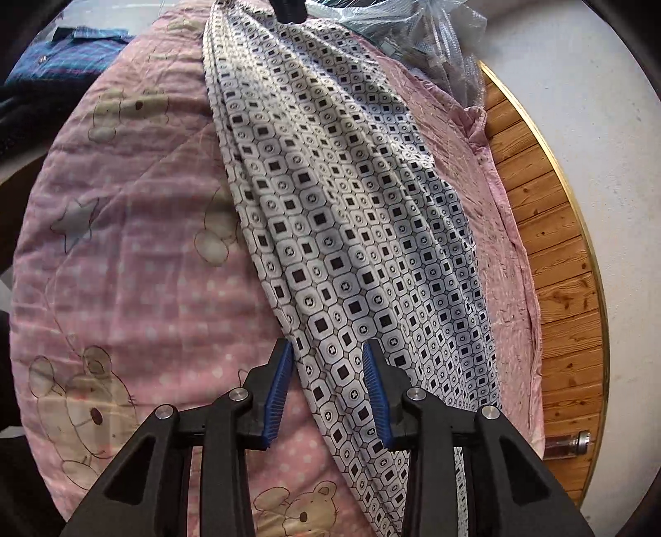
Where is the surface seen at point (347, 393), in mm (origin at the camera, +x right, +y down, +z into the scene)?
(11, 63, 131)

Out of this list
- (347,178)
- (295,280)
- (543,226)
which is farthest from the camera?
(543,226)

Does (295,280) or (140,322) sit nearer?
(140,322)

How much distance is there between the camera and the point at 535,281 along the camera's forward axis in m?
0.493

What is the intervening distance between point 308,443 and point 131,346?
10.1 cm

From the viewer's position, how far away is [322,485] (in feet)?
0.370

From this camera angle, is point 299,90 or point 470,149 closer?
point 299,90

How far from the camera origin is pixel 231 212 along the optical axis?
0.431ft

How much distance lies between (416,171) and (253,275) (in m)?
0.205

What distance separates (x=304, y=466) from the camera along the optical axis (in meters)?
0.110

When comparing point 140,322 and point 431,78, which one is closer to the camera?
point 140,322

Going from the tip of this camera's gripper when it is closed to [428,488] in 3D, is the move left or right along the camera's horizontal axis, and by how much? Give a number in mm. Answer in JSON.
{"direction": "right", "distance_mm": 23}

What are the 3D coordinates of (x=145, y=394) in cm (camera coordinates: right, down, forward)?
(-7.8, 4.9, 8.0)

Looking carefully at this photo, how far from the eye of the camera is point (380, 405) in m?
0.082

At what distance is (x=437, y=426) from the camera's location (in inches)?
2.47

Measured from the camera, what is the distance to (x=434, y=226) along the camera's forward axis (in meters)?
0.234

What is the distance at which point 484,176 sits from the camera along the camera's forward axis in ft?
1.760

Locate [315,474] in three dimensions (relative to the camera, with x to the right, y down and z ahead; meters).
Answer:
(-0.007, 0.109, 0.112)

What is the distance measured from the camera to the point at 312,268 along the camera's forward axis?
141 millimetres

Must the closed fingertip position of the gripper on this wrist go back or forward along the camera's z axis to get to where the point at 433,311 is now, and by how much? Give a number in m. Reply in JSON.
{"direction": "forward", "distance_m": 0.075}

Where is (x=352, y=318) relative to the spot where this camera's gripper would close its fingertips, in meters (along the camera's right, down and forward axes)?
(0.013, -0.014, 0.018)

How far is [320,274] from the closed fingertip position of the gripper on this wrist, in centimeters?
4.2

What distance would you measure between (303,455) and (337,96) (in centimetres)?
27.6

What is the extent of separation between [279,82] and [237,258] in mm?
171

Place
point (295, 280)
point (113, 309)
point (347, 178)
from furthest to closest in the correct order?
point (347, 178)
point (295, 280)
point (113, 309)

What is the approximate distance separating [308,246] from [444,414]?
109mm

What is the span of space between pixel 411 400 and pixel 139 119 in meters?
0.203
